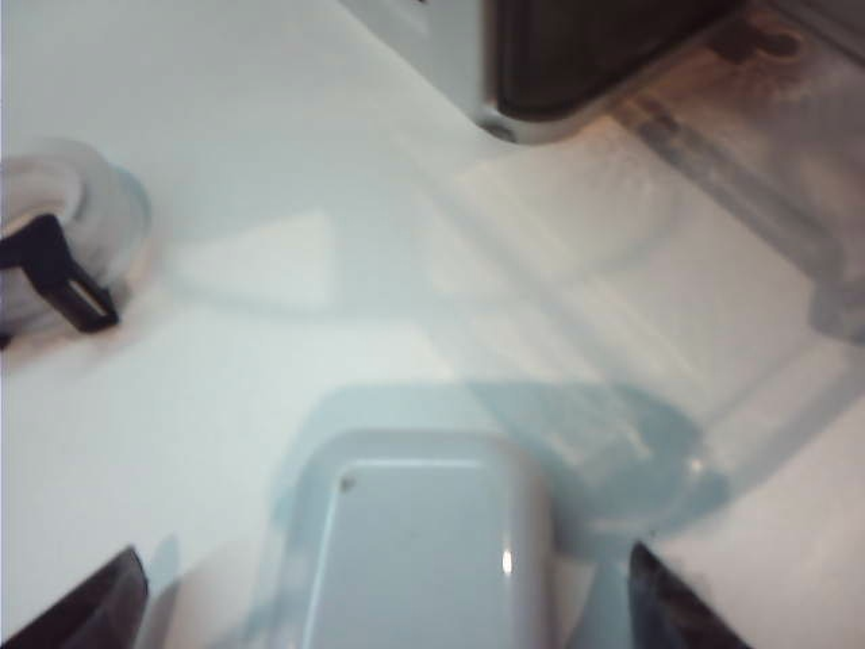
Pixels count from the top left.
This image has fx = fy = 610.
Q: Shifting the gripper to the camera's right: is that moving closer to the black clip?
A: no
Q: Seen from the camera, to align the gripper with the black clip, should I move the black clip right or left?
A: right
